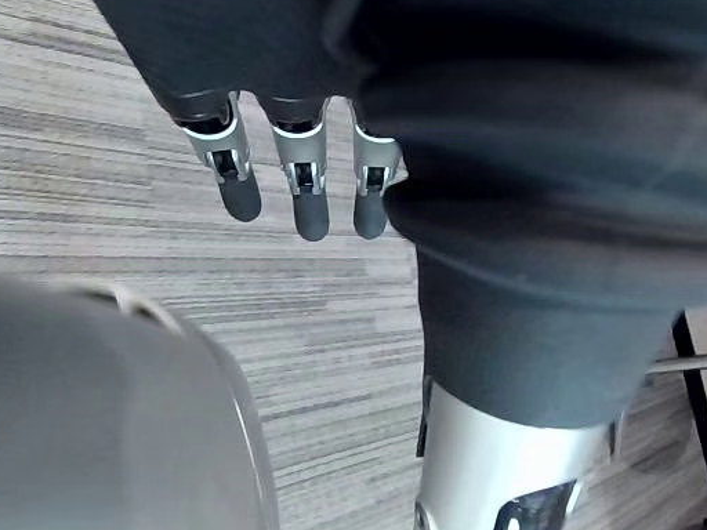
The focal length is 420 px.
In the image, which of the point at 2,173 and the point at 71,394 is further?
the point at 2,173

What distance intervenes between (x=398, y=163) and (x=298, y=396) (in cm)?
51.2

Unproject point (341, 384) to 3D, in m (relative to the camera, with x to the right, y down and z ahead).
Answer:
(-0.017, 0.182, 0.626)

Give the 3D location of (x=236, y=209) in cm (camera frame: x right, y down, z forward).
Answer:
(-4.7, -2.3, 17.8)

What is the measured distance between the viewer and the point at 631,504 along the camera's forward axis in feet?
2.917

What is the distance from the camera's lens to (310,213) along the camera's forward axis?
0.183 metres

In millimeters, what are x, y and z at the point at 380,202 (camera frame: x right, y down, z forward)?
(10, -23, 158)

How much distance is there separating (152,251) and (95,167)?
0.119 meters

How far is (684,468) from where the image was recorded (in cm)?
103.8

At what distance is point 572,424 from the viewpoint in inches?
2.44

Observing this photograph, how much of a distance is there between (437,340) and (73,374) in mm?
173

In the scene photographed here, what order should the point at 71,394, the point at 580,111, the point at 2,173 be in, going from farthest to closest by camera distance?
1. the point at 2,173
2. the point at 71,394
3. the point at 580,111

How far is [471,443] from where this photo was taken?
6.8 cm

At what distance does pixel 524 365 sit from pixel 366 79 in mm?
48

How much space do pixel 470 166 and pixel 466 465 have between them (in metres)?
0.050

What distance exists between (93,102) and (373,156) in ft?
1.851

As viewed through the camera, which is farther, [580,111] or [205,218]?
[205,218]

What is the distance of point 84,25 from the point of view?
0.587 m

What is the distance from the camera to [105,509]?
0.148 metres

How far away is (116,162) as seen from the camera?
22.13 inches

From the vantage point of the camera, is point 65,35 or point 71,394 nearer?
point 71,394

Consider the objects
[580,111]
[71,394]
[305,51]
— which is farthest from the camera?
[71,394]

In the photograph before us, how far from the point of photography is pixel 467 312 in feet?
0.192
